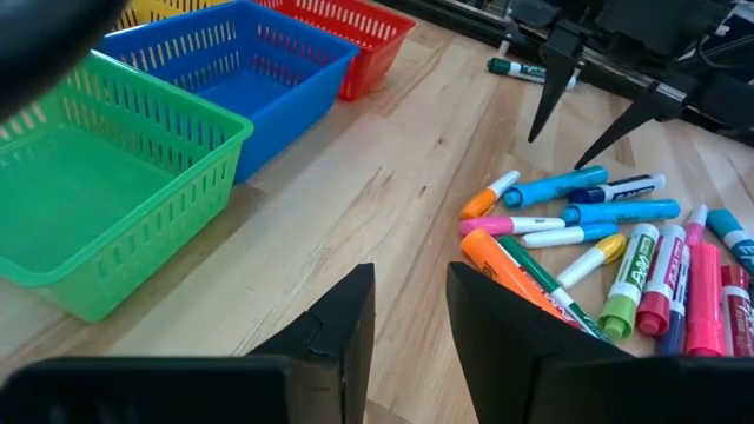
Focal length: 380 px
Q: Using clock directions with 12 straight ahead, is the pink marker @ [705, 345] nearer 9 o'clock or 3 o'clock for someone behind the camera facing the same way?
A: 3 o'clock
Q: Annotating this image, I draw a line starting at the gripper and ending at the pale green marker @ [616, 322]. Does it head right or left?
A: right
